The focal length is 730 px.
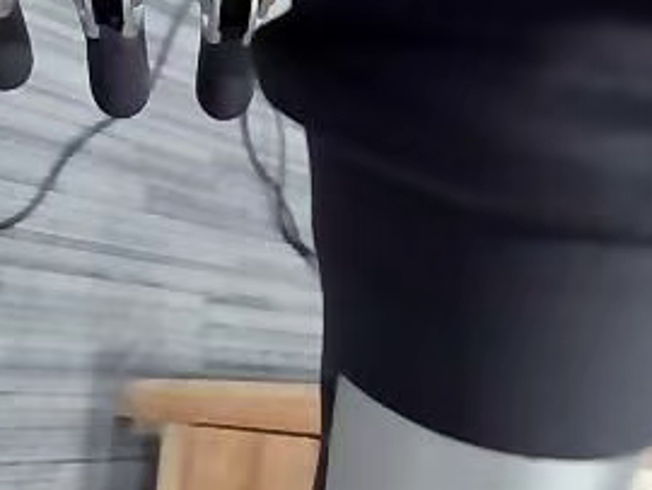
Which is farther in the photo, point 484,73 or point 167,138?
point 167,138

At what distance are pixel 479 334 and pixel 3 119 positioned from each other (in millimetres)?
701

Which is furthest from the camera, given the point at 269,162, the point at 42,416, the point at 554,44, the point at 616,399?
the point at 269,162

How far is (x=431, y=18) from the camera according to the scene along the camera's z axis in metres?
0.060

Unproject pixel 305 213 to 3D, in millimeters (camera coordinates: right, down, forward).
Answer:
(-30, -43, 992)

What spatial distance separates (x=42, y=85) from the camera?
71.4 centimetres

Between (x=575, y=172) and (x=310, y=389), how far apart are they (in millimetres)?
541

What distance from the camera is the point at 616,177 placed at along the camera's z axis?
0.065 meters

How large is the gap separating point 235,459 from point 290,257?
37.1 cm

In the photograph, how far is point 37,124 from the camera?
707 mm

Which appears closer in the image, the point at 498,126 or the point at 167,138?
the point at 498,126

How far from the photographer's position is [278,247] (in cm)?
94.6

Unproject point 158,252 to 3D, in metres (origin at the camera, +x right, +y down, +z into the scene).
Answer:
(-0.189, 0.008, 0.804)

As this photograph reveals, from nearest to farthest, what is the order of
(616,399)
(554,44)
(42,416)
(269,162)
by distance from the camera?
1. (554,44)
2. (616,399)
3. (42,416)
4. (269,162)

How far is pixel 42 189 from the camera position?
0.706 m

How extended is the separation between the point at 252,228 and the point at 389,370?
83.9 cm

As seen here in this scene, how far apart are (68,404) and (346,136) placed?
71.1 cm

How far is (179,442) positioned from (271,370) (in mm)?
241

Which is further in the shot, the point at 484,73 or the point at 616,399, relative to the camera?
the point at 616,399

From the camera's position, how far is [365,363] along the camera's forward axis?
3.32 inches

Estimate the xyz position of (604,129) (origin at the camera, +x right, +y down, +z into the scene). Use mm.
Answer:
(23, -10, 64)

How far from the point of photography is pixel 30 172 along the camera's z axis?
69.6 cm

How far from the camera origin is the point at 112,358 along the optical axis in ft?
2.464
